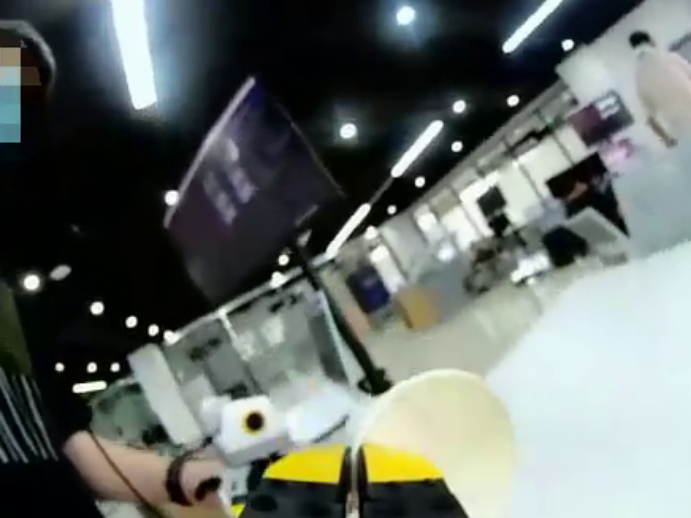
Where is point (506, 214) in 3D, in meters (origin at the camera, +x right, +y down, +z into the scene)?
(2.442, -0.729, 4.719)

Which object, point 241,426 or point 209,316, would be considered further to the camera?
point 209,316

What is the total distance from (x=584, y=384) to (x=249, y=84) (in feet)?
2.89

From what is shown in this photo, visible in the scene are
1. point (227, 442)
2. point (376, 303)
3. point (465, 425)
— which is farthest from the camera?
point (376, 303)

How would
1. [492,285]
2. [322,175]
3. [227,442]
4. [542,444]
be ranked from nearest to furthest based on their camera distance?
[227,442], [542,444], [322,175], [492,285]

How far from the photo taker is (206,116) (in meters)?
2.44

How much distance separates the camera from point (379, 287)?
6080mm

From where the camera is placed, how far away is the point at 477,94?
4.05 meters

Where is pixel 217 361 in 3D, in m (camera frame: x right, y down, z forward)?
(-2.367, 1.852, 5.686)

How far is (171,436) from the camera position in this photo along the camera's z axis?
15.642 ft

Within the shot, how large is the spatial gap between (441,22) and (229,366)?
609.3 cm

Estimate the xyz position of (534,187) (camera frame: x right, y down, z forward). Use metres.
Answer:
(3.123, -1.267, 4.904)

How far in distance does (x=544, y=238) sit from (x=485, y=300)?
1.52m

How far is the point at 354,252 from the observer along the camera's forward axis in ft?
20.96

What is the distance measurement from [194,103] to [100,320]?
3.73 metres

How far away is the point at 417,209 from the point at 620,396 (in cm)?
567.8

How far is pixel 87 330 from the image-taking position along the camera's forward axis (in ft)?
13.10

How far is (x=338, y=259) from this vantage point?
21.541 feet

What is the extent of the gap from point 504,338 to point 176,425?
540.4cm

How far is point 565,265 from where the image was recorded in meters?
3.73

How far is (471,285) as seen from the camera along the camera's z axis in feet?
17.36

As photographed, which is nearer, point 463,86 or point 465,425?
point 465,425

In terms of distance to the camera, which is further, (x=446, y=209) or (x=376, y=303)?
(x=376, y=303)
